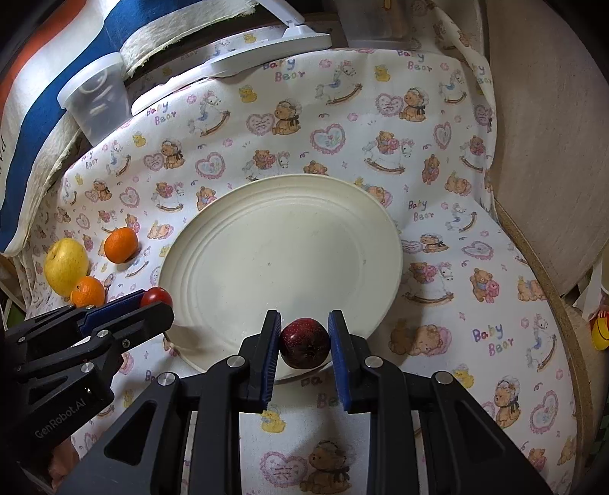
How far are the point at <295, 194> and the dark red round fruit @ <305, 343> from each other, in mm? 161 mm
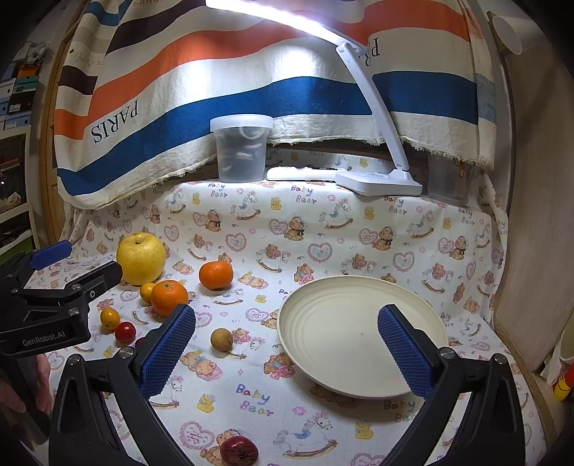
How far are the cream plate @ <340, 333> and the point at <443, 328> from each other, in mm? 125 mm
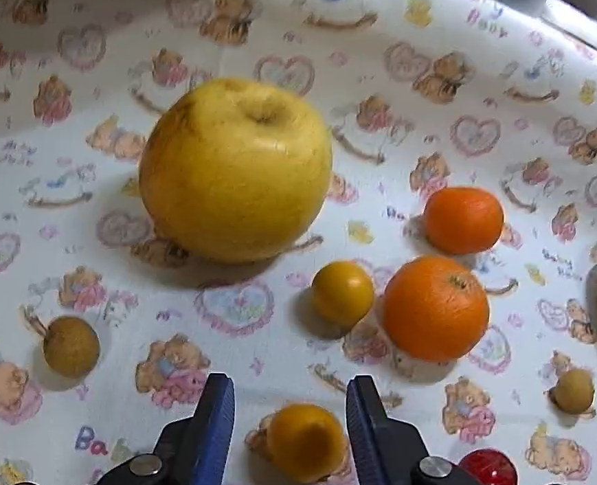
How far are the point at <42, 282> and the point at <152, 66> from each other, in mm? 147 mm
